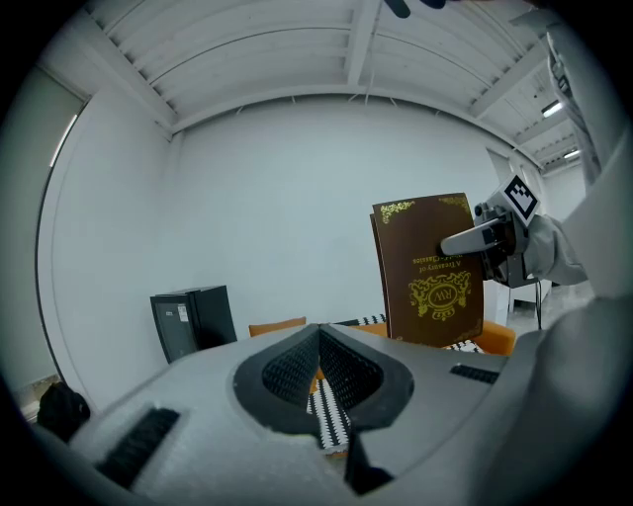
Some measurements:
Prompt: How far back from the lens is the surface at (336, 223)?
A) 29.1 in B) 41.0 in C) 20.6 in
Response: B)

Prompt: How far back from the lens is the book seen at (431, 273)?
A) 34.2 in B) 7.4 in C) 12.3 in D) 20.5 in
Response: B)

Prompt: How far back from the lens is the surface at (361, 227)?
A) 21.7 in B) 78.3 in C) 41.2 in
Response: C)

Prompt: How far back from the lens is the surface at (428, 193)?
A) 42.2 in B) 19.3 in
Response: A)

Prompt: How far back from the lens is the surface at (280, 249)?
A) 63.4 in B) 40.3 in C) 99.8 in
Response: B)

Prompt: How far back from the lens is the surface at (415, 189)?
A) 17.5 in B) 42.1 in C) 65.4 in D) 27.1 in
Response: B)

